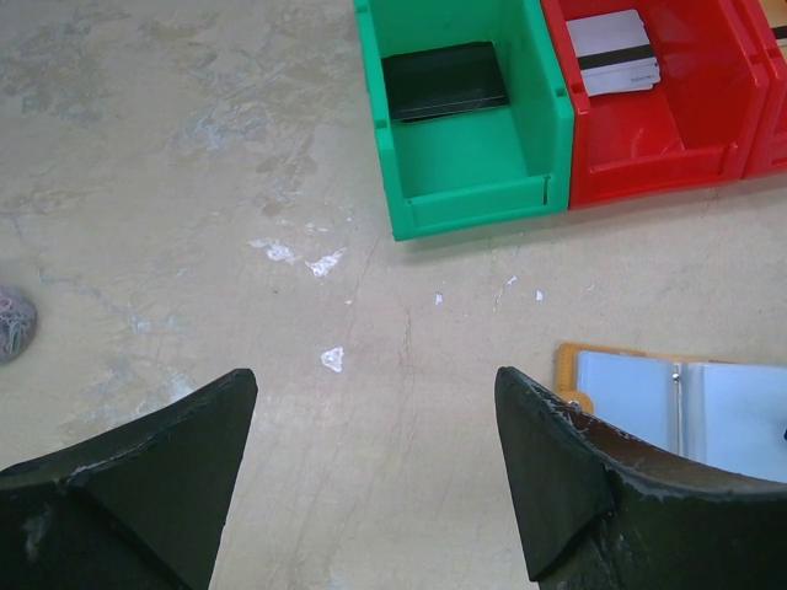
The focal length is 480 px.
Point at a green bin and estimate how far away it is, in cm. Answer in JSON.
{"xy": [475, 209], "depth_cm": 31.9}
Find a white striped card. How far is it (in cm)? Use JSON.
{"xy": [612, 51], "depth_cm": 37.4}
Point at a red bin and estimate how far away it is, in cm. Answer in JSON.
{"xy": [663, 172], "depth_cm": 31.8}
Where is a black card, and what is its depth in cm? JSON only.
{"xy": [445, 80], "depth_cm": 38.2}
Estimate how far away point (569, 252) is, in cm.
34.6
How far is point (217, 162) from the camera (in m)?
0.379
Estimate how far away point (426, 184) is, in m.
0.364
